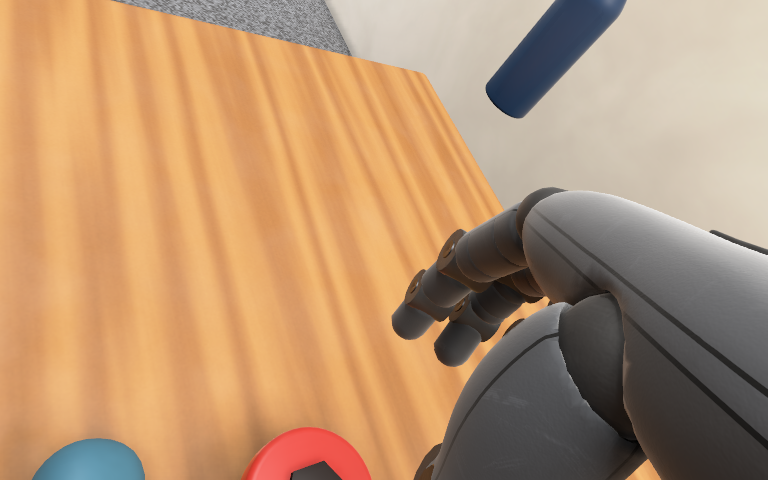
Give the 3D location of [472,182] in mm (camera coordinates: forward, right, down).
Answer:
(523, 94, -61)

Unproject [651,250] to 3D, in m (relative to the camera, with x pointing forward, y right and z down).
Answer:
(0.082, 0.045, 0.002)

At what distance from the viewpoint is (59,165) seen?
29.6cm

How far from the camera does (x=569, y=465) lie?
80 millimetres

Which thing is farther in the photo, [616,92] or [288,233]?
[616,92]

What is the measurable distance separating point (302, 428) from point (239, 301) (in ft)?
0.319

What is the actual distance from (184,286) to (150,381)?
6.0 cm

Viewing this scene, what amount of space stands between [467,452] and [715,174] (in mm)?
1167

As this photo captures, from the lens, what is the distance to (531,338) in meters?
0.086

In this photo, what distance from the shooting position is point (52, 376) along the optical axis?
0.233 meters

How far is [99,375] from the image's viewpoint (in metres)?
0.243

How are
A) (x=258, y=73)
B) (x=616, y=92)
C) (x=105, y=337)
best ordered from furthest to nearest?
(x=616, y=92)
(x=258, y=73)
(x=105, y=337)

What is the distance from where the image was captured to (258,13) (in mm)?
1876

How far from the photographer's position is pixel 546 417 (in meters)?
0.080

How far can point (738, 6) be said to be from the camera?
3.230 ft

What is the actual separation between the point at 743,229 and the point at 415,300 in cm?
107.4

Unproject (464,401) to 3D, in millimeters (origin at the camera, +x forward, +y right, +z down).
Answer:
(95, 15, 31)

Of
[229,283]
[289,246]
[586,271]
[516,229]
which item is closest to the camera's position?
[586,271]

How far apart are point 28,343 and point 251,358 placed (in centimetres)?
10.8

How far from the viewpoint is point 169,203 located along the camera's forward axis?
320 millimetres

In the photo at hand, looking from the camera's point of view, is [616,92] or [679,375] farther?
[616,92]

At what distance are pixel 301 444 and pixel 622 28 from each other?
49.68 inches
